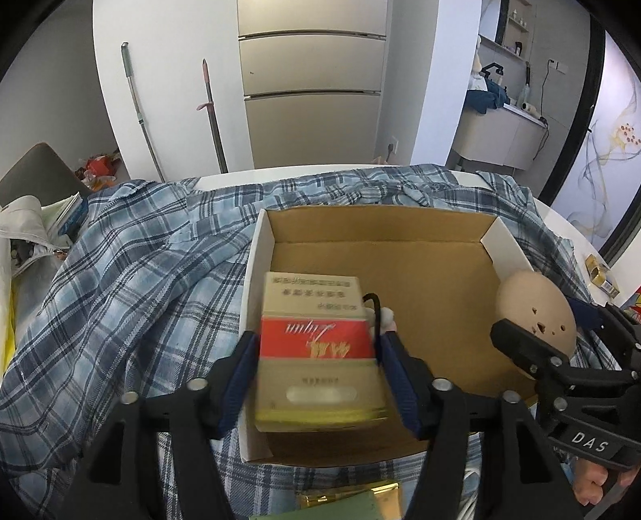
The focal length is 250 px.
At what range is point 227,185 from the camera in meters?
0.30

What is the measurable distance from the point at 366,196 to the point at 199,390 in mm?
246

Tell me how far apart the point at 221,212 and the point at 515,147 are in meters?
1.73

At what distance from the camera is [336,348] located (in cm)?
10.8

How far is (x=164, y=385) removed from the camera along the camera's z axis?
0.14m

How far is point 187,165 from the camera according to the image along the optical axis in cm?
136.9

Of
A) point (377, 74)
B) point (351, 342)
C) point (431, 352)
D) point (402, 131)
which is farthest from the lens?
point (402, 131)

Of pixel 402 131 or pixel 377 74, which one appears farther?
pixel 402 131

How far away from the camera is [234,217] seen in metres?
0.25

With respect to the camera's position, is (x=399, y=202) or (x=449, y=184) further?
(x=449, y=184)

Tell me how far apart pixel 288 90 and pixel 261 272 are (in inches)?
34.25

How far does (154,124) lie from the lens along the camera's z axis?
1083 mm

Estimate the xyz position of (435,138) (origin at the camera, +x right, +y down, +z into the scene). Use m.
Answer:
(0.592, -0.636, 1.082)

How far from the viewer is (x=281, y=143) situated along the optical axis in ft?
3.04

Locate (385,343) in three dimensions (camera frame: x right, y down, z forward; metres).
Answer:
(0.029, 0.037, 0.104)

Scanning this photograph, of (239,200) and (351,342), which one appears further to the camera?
(239,200)

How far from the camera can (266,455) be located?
0.10 m

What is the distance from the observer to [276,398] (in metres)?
0.09

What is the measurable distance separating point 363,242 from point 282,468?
0.654 ft

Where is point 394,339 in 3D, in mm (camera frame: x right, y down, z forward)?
(33, 35, 104)

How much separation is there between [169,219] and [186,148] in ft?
4.54

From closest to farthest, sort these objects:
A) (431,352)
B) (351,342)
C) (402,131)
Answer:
(351,342) → (431,352) → (402,131)

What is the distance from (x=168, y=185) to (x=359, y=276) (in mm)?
266
